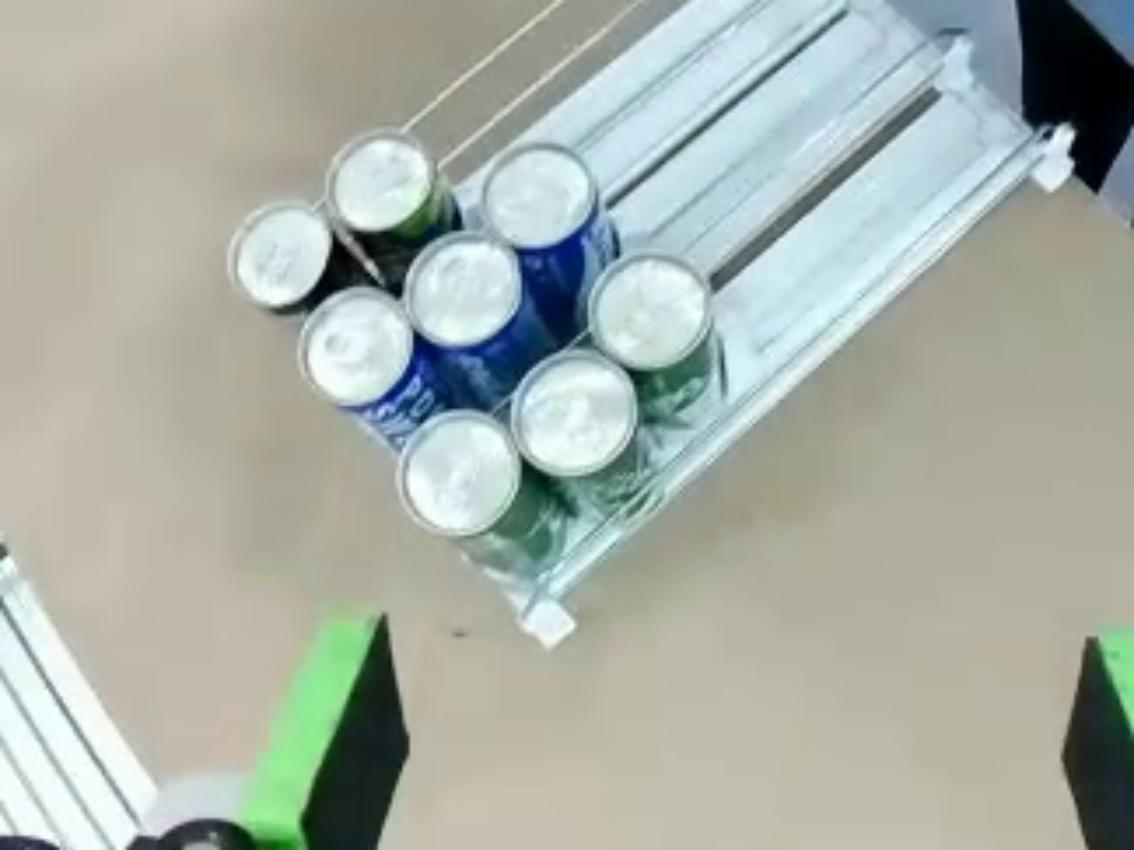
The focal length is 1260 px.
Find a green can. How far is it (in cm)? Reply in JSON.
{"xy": [652, 309], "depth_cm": 52.3}
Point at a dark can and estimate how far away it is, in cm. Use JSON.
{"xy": [544, 211], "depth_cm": 54.1}
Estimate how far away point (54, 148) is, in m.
0.74
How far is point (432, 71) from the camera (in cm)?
73.1
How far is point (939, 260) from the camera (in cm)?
67.1
